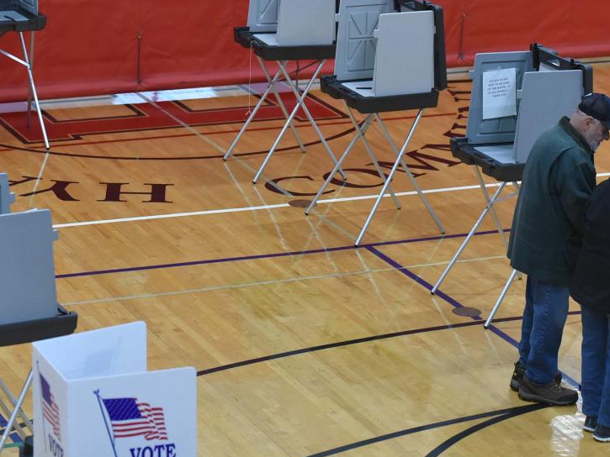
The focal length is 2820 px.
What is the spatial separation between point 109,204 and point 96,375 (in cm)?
862

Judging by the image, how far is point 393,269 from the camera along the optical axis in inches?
629

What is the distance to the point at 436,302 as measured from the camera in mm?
15116

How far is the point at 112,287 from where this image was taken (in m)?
15.2

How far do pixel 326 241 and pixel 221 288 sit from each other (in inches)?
63.2

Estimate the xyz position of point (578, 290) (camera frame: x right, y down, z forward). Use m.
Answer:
(1.16, 0.26, 11.99)

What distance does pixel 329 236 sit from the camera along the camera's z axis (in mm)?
16902

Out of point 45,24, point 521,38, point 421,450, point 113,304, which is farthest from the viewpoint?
point 521,38

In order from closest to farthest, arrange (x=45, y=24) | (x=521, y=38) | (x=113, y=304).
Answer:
(x=113, y=304), (x=45, y=24), (x=521, y=38)

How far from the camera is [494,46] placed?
24905 millimetres

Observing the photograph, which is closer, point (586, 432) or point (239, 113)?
point (586, 432)

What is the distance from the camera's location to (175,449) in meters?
8.67

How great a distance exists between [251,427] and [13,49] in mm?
10030

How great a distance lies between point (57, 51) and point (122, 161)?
9.12 feet

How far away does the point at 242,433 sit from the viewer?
40.0 feet

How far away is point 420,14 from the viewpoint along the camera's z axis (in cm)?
1648

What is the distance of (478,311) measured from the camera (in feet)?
48.9

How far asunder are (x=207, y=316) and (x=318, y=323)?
581 millimetres

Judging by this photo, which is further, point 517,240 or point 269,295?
point 269,295

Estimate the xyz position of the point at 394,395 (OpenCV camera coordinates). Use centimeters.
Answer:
(41, 77, 1295)

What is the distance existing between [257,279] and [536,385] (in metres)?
2.98

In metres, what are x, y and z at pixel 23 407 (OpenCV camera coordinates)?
(-1.23, 0.79, 12.32)

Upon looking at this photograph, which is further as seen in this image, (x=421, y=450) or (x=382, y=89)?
(x=382, y=89)
